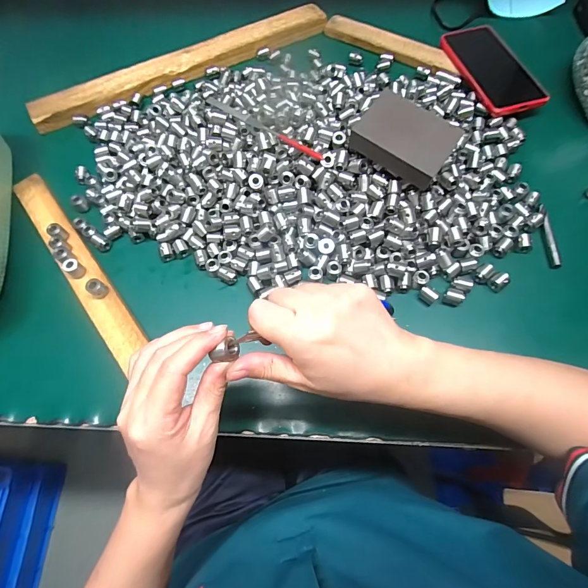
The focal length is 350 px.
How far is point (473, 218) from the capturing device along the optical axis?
15.44 inches

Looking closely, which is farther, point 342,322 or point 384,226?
point 384,226

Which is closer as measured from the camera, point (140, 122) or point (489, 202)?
point (489, 202)

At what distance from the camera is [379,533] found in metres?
0.232

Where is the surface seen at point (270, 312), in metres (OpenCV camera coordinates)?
(-0.016, 0.013, 0.238)

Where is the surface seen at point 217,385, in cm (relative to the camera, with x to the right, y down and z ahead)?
(-5.2, 6.2, 23.9)

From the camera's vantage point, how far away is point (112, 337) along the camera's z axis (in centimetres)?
35.9

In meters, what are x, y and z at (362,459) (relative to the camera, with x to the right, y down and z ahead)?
(0.178, 0.429, 0.918)

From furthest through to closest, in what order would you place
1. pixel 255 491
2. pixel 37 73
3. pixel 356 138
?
pixel 37 73
pixel 255 491
pixel 356 138

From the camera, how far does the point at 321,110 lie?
1.415 feet

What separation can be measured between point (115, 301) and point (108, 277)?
0.124 ft

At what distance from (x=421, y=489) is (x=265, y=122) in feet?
2.819

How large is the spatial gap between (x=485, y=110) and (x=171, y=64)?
43.8 cm

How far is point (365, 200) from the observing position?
15.35 inches

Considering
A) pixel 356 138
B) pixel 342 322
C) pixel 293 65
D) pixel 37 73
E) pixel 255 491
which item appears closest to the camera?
pixel 342 322

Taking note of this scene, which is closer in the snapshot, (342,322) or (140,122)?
(342,322)

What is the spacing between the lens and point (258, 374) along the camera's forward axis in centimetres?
23.9

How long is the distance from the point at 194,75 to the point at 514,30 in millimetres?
518

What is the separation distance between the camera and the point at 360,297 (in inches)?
9.52

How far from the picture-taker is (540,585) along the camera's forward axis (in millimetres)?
177

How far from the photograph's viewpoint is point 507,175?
1.386ft

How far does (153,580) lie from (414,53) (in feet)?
2.169

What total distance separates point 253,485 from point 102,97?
0.575 metres
